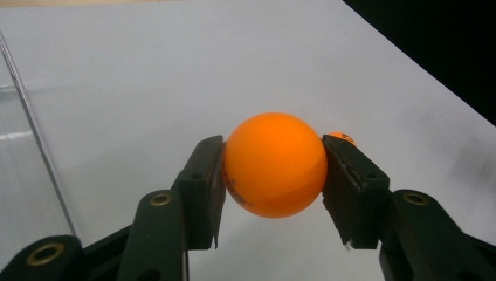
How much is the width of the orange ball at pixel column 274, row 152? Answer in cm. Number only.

3.3

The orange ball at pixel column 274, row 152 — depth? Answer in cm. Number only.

7.2

